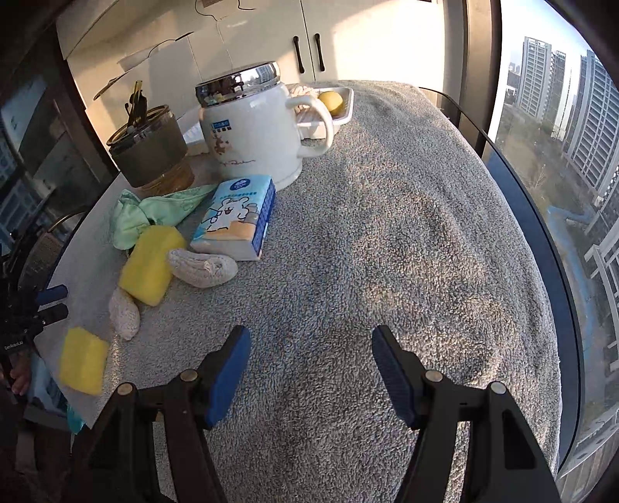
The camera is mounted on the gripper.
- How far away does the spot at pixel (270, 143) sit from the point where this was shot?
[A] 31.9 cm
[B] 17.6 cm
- [B] 17.6 cm
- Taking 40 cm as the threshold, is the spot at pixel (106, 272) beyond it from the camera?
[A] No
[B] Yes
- [A] No
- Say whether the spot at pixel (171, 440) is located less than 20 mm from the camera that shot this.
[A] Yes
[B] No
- [B] No
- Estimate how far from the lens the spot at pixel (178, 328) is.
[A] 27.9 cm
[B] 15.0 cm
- [B] 15.0 cm
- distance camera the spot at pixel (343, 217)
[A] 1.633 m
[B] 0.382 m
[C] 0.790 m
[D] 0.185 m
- [D] 0.185 m
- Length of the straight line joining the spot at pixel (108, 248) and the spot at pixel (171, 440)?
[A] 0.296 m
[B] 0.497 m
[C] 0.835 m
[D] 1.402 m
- [A] 0.296 m
